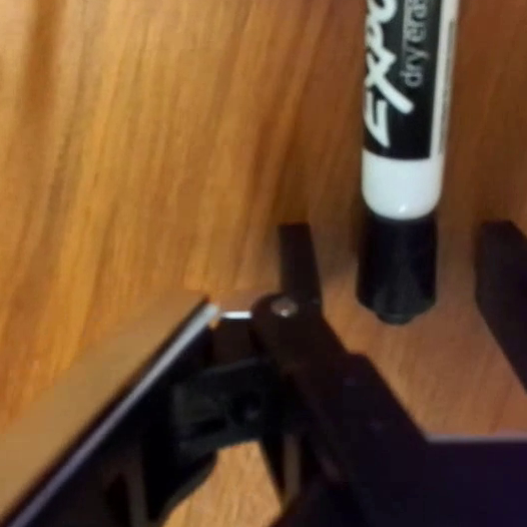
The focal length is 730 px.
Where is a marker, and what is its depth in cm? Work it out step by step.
Location: (408, 55)
Endpoints: (365, 72), (452, 75)
Apparent size = sqrt((452 - 365)**2 + (75 - 72)**2) = 87 px
Physical size ~ 1.6 cm
Depth = focal length * physical size / apparent size = 730 * 1.6 / 87 = 13.4 cm
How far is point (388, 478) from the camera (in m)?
0.085
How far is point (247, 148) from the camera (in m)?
0.158
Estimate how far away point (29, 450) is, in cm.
8.9
